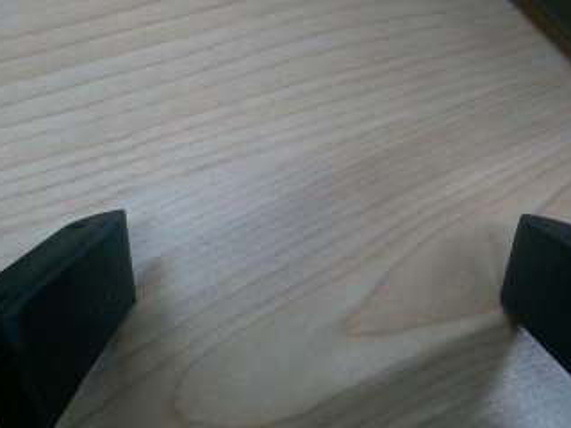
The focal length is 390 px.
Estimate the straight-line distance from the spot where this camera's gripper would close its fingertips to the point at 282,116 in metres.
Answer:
0.041

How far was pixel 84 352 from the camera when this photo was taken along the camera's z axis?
71mm

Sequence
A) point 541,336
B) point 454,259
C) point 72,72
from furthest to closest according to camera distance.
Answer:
point 72,72, point 454,259, point 541,336

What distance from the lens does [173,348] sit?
95 mm

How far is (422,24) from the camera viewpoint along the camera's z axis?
14.2 centimetres

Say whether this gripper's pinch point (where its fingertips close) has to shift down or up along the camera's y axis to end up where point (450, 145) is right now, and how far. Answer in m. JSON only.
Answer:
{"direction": "up", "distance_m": 0.029}

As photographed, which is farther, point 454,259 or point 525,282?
point 454,259

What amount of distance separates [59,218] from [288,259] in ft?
0.216

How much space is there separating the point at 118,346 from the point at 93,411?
0.048 ft

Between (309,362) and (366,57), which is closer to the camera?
(309,362)

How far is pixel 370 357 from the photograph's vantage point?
94 millimetres

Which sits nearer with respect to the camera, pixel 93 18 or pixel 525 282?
pixel 525 282

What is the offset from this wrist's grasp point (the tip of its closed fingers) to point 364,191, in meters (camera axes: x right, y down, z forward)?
(0.015, -0.014, 0.000)

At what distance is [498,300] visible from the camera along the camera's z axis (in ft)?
0.331

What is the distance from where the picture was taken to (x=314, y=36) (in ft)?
0.456

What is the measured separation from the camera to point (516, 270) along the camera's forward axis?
0.275 ft

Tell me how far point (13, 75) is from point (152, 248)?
8.4 cm

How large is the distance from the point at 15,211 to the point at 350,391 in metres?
0.104

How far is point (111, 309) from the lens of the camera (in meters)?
0.079

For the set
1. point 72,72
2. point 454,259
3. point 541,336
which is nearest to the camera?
point 541,336

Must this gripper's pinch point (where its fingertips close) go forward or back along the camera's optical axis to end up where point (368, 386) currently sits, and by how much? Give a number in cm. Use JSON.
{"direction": "back", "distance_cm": 2.2}

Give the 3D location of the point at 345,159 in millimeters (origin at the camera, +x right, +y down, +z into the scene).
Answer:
(18, -17, 118)

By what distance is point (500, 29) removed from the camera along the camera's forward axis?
14.1 cm

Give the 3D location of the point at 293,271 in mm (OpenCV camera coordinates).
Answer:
(2, 15, 103)

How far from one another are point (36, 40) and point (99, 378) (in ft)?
0.396

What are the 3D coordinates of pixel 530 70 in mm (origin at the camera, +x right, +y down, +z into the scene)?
(85, -50, 134)
